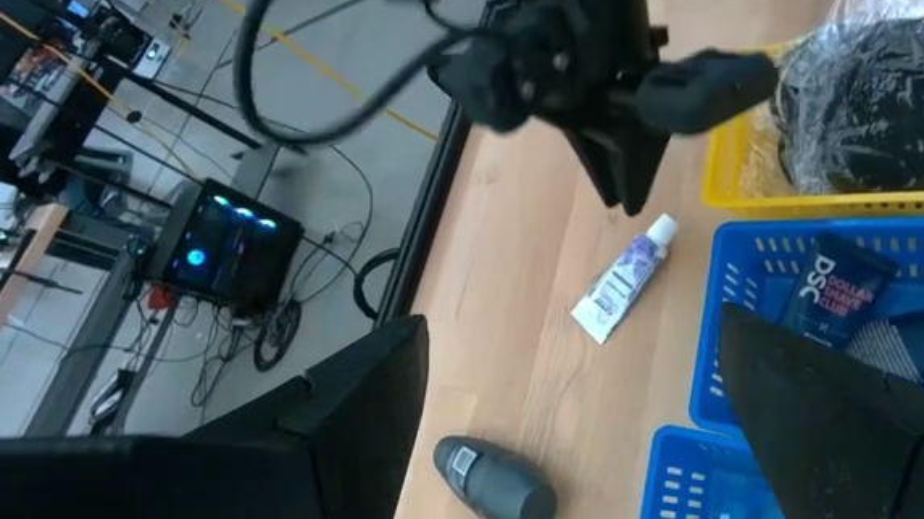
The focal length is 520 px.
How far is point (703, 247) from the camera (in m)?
0.36
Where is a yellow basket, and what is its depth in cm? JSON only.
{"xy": [732, 137], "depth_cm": 33.2}
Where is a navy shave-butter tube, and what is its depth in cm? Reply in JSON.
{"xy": [847, 274], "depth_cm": 26.3}
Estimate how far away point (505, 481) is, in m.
0.32
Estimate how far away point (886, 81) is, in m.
0.26
